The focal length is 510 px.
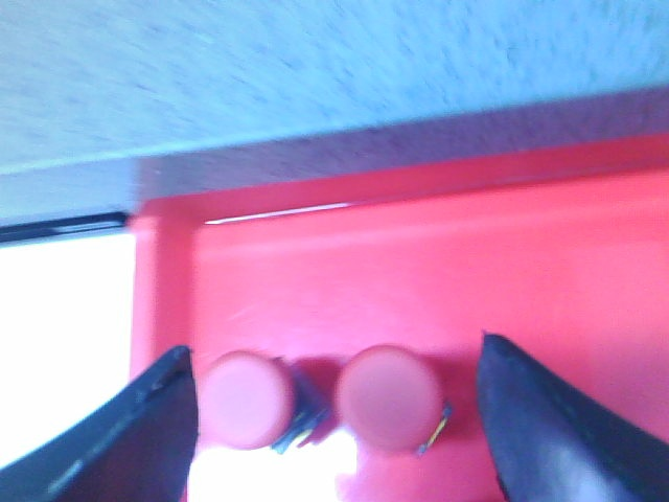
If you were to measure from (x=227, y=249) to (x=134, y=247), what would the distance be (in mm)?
50

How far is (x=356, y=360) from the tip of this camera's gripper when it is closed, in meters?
0.08

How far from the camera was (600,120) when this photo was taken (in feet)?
0.70

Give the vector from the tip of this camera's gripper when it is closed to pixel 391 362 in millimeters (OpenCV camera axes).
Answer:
(19, 14, 74)

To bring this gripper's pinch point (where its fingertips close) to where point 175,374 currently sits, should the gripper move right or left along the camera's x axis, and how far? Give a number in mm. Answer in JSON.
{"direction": "left", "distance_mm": 33}

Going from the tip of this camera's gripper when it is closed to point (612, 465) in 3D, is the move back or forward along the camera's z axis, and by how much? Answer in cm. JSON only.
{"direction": "back", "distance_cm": 5.1}

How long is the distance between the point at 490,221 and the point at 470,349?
0.227 ft

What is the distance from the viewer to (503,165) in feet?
0.83

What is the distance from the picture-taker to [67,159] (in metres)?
0.22

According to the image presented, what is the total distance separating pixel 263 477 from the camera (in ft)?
0.84

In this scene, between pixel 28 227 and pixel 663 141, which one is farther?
pixel 28 227

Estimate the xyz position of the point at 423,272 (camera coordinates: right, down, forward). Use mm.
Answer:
(50, 18, 275)

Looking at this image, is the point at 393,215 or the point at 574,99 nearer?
the point at 574,99

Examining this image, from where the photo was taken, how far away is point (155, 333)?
10.46 inches

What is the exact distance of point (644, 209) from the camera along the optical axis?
266mm

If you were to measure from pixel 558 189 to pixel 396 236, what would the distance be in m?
0.09

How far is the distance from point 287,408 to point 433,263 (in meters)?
0.12

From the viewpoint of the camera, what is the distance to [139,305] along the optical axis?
0.880 ft

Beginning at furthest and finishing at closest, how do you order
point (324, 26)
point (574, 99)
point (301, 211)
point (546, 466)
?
point (301, 211) > point (324, 26) > point (574, 99) > point (546, 466)

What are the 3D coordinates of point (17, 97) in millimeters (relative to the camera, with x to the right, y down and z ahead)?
(-145, -65, 240)

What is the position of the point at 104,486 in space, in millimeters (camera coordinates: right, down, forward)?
(-31, 34, 71)

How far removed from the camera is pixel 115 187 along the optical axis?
24.9cm

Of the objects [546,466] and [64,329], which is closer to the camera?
[546,466]

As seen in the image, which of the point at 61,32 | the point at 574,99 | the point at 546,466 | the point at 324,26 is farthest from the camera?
the point at 61,32

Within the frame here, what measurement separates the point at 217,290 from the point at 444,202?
13.7 cm

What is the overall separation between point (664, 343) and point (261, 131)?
8.32 inches

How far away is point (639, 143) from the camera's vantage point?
0.24m
